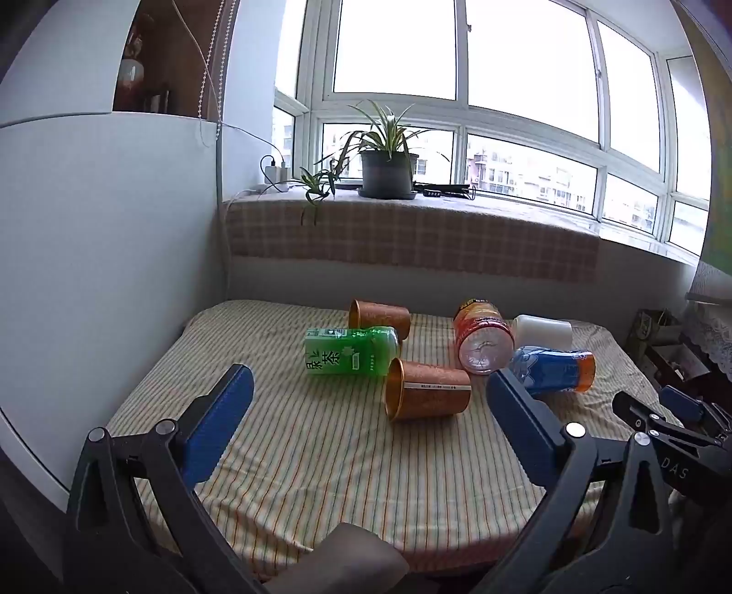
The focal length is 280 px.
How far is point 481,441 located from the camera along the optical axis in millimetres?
260

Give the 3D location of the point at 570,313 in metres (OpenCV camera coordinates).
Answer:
(0.532, 0.066, 0.598)

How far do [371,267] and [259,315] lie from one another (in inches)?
9.96

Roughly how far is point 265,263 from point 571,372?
624 mm

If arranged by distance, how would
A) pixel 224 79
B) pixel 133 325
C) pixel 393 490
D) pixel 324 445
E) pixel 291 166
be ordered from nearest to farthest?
pixel 393 490
pixel 324 445
pixel 133 325
pixel 224 79
pixel 291 166

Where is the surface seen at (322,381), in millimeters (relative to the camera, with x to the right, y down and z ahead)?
(-58, 121, 351)

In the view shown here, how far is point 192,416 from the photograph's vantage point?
2.67 inches

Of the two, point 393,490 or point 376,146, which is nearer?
point 393,490

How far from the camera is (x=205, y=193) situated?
0.521 meters

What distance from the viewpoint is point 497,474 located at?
8.57 inches

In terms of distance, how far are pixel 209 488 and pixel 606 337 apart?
2.285ft

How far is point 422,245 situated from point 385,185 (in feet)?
0.569

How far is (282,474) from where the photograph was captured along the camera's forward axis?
21.7cm

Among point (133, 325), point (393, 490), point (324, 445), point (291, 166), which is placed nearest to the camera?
point (393, 490)

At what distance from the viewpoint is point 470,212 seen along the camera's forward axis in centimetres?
54.4

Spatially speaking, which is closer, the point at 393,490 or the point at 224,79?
the point at 393,490

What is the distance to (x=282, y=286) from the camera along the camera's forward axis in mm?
634

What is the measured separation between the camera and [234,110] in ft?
1.754

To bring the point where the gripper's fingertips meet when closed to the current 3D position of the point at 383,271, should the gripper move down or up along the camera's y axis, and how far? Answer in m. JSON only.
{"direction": "up", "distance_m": 0.072}

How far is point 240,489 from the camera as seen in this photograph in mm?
191

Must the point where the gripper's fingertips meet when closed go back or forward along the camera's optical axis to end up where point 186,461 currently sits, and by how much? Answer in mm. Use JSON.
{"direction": "back", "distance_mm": 76}

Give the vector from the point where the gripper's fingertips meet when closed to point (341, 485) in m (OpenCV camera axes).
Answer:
(-0.024, 0.145, 0.081)

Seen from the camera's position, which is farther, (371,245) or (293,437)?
(371,245)

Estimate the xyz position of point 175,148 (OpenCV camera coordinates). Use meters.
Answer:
(-0.361, -0.265, 0.391)

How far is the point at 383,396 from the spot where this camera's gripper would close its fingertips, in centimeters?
22.3

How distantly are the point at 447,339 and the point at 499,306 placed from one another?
0.241m

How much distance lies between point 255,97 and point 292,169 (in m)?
0.563
